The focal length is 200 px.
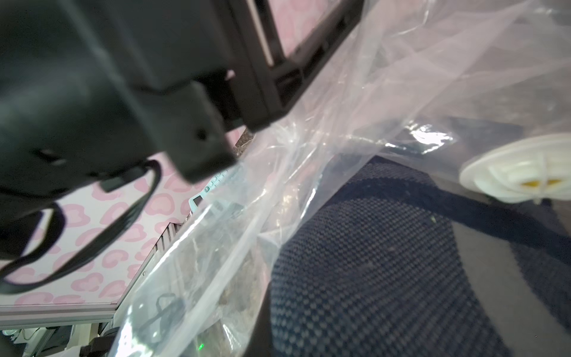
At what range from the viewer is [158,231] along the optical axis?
57.1 cm

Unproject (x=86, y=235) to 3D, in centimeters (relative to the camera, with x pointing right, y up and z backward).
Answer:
(-46.7, -12.5, -47.2)

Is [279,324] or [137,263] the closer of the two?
[279,324]

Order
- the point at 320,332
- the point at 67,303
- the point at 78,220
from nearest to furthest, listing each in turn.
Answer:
the point at 320,332 → the point at 78,220 → the point at 67,303

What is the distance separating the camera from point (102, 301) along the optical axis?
56.8 cm

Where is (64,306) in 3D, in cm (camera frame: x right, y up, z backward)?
(-57.5, -31.2, -52.4)

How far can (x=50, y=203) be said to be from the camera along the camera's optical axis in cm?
7.6

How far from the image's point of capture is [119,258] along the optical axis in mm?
544

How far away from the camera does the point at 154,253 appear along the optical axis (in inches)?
22.19

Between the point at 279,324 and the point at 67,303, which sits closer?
the point at 279,324

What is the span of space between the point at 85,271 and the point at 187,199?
0.968 feet

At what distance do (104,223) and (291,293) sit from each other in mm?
595

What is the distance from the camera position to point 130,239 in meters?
0.539

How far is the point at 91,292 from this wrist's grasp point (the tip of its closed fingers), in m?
0.728

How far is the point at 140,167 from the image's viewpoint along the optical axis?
7.7 cm

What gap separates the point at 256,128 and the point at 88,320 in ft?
2.634

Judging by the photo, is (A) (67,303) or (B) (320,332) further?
(A) (67,303)

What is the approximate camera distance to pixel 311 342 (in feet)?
0.198

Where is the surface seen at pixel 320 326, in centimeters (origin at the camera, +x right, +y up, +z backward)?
(1.4, -5.0, -7.2)

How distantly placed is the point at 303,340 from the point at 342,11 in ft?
0.385

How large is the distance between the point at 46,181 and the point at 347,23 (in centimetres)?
12.2

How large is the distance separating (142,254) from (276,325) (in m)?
0.655

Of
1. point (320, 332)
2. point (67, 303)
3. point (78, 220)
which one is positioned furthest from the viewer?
point (67, 303)

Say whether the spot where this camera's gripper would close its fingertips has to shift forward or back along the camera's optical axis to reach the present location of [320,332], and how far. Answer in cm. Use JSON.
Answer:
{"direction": "back", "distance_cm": 2.5}

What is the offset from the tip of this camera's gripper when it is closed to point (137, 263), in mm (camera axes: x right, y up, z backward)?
(-421, -176, -480)

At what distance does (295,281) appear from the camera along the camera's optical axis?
0.090 meters
